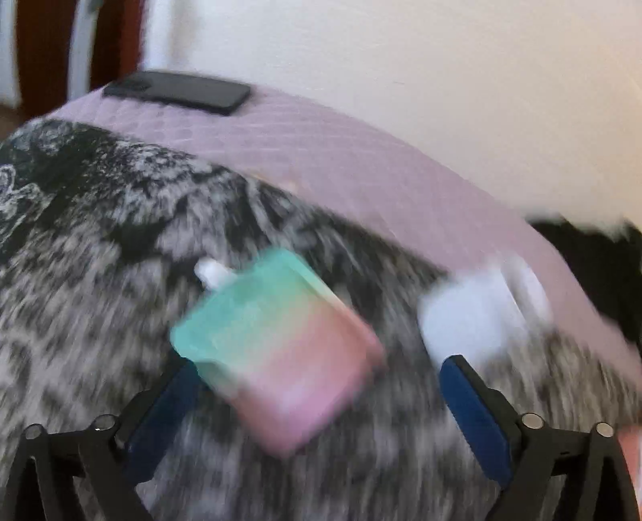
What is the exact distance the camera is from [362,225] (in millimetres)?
185

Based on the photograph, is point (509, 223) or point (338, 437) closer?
point (338, 437)

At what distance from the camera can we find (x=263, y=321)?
12.7 centimetres

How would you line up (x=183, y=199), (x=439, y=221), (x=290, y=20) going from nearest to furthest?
(x=183, y=199) → (x=439, y=221) → (x=290, y=20)

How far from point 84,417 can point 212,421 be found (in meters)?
0.06

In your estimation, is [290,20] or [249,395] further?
[290,20]

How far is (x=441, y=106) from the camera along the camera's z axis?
0.34 metres

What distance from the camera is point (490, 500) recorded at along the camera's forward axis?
0.357 feet

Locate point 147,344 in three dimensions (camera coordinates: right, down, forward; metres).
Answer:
(-0.072, 0.031, 0.107)

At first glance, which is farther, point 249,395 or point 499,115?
point 499,115

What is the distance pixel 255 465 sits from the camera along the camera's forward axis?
0.315ft

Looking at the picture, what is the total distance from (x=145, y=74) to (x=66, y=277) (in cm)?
27.0

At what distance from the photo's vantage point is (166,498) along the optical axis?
0.08 m

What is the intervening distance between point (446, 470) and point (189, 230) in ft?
0.59

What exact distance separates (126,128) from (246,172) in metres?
0.11

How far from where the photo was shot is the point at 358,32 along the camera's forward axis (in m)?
0.30

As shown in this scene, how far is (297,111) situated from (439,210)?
0.544 ft

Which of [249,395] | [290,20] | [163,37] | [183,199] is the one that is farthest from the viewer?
[163,37]

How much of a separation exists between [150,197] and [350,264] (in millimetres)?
120

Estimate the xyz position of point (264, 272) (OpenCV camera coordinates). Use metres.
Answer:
(-0.026, 0.001, 0.138)

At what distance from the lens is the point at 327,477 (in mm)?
101

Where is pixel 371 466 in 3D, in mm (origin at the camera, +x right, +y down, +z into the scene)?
(22, 86, 109)

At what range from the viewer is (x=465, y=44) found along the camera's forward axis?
0.864ft
